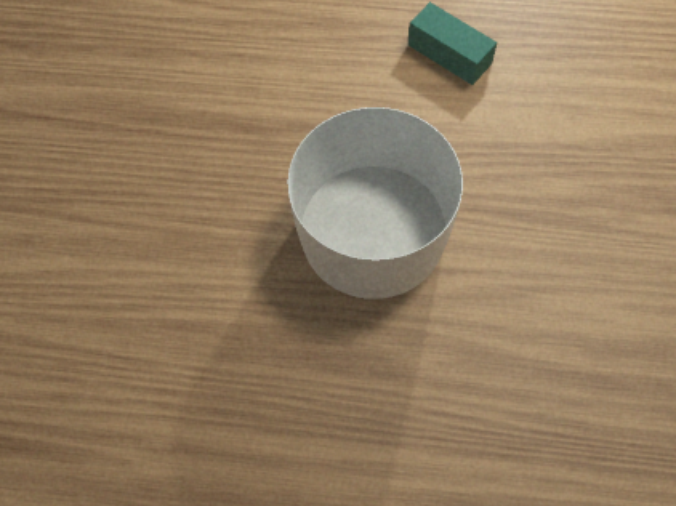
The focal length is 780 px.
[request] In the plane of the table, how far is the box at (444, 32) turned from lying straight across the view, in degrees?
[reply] 39
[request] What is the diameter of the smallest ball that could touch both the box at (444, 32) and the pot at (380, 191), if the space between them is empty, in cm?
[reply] 15
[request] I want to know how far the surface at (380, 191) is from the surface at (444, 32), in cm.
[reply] 21
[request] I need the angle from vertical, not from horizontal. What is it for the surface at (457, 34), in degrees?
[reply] 90
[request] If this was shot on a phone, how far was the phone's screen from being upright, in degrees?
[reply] 65
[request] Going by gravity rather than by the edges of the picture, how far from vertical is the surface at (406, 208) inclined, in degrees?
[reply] 90
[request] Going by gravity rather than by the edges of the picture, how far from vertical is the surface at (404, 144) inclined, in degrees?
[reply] 3
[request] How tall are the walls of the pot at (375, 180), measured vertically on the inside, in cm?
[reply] 11
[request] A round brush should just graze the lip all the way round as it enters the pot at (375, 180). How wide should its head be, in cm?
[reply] 17
